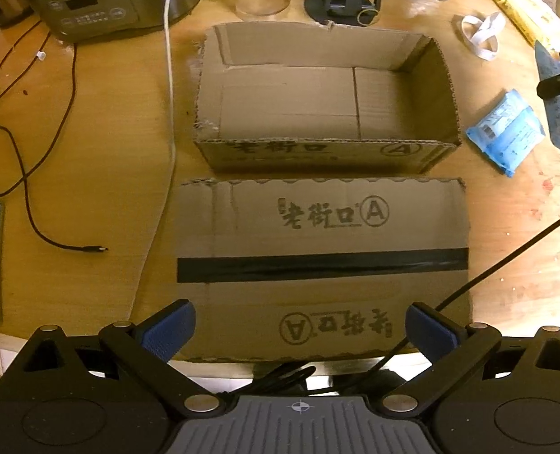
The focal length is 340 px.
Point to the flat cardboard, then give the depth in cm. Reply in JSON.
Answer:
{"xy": [321, 238], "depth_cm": 22.6}

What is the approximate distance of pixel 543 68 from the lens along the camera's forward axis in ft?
0.698

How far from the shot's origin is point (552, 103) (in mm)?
208

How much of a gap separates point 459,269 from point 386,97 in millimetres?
201

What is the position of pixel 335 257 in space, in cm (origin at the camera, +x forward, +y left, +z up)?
(22.4, -3.8, -2.1)

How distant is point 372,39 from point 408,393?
0.320 m

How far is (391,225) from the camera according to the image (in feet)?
0.747

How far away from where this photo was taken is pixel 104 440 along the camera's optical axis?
0.045m

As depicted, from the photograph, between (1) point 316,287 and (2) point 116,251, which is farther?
(2) point 116,251

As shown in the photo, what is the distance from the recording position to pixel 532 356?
0.063 metres

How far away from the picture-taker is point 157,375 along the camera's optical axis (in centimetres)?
7.0

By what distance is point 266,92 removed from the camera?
0.327m

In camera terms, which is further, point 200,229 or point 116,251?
point 116,251

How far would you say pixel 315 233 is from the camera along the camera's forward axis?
8.91 inches

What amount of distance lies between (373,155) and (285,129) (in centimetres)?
9.6

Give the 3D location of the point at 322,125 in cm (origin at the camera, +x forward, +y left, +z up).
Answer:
(32.3, -4.2, 10.1)

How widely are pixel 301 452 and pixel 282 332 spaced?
17.2 centimetres

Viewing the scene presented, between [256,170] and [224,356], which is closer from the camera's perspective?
[224,356]
